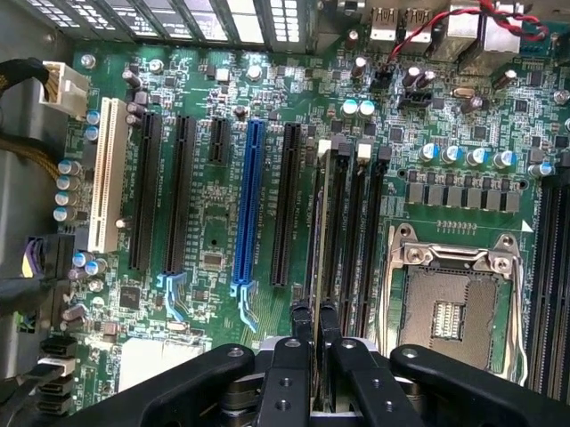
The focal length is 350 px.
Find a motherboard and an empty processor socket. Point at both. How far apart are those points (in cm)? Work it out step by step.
Motherboard: pixel (209, 223), depth ~ 20.4 cm
Empty processor socket: pixel (454, 307), depth ~ 19.3 cm
Gap in the image plane ~ 14.6 cm
Depth gap = 20.4 - 19.3 = 1.1 cm
Distance = sqrt(gap in the image plane**2 + depth gap**2) = sqrt(14.6**2 + 1.1**2) = 14.6 cm
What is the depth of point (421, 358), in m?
0.100
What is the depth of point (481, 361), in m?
0.193
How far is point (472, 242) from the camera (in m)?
0.194
